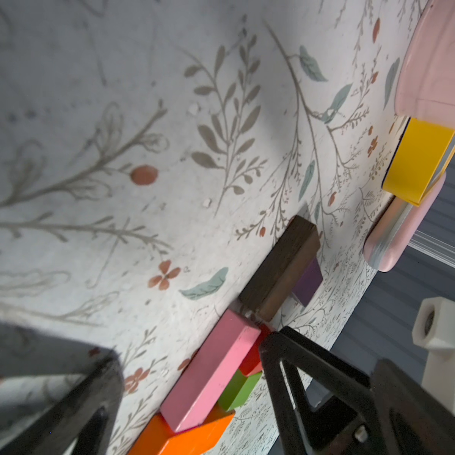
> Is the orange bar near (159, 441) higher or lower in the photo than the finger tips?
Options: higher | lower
lower
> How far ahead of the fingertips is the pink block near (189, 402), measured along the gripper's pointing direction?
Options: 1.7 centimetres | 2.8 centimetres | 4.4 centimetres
1.7 centimetres
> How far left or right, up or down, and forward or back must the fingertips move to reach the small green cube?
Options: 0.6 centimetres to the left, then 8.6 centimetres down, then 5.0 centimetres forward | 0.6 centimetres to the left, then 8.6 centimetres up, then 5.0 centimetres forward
0.6 centimetres to the left, then 8.6 centimetres down, then 5.0 centimetres forward
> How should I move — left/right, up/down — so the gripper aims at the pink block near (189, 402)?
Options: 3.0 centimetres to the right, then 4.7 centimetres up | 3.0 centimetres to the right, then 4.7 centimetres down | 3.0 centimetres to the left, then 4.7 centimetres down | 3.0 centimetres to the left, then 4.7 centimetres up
3.0 centimetres to the left, then 4.7 centimetres down
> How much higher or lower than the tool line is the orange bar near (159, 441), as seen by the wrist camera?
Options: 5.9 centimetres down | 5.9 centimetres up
5.9 centimetres down
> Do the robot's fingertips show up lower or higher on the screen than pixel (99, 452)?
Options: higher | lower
higher
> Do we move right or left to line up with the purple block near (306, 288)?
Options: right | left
right
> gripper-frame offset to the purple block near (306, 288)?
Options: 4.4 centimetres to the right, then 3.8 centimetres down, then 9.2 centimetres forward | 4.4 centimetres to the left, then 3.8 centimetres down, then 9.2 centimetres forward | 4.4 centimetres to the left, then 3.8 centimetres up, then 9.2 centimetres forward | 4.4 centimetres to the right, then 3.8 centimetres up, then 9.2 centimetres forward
4.4 centimetres to the right, then 3.8 centimetres down, then 9.2 centimetres forward
